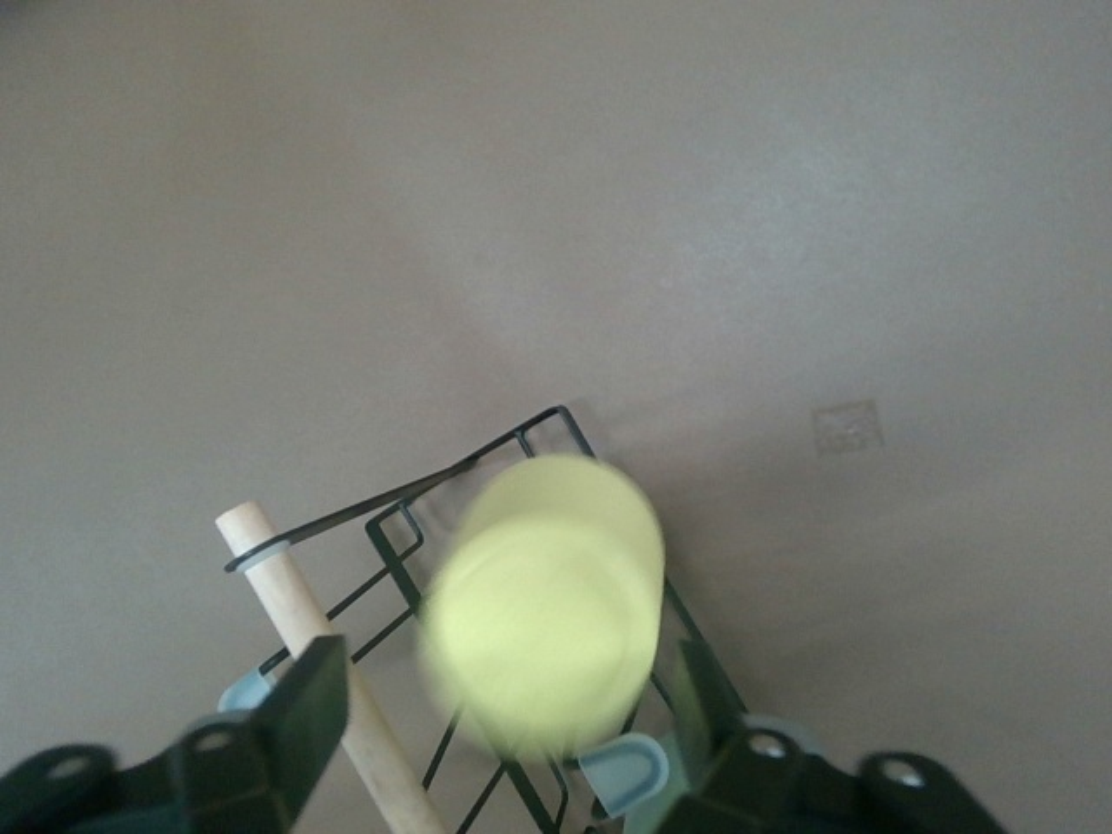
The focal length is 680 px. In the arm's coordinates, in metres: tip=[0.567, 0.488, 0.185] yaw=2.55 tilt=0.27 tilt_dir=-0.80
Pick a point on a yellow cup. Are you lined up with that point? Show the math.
Yellow cup: pixel (542, 603)
Going straight down, the gripper lands at: (538, 634)
Error right in the picture ≈ 0.001 m
Error up in the picture ≈ 0.008 m
Picture right, in the arm's axes = (cos(yaw), sin(yaw)) = (cos(2.55), sin(2.55)) = (-0.830, 0.558)
Picture up, in the arm's axes = (-sin(yaw), cos(yaw)) = (-0.558, -0.830)
Move = error right · picture right + error up · picture up = 0.001 · (-0.830, 0.558) + 0.008 · (-0.558, -0.830) = (-0.005, -0.006) m
Target = tip + move = (0.567, 0.488) + (-0.005, -0.006) = (0.562, 0.482) m
Length of the move = √((-0.005)² + (-0.006)²) = 0.008 m
Lined up (within 0.02 m)? 0.008 < 0.02, so yes
